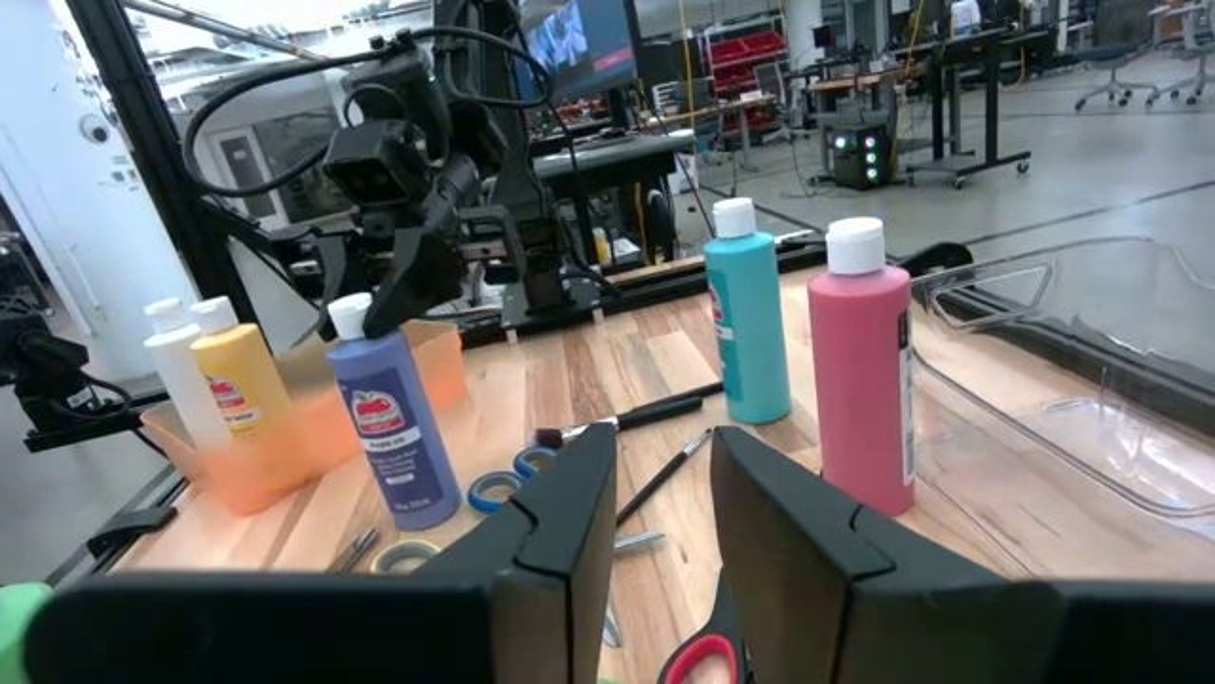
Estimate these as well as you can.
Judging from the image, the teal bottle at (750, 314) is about 0.163 m long.
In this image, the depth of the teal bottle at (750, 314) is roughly 0.426 m.
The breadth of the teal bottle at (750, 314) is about 0.048 m.
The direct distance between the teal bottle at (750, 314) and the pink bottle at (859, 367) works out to 0.124 m.
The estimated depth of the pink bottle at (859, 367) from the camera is 0.309 m.
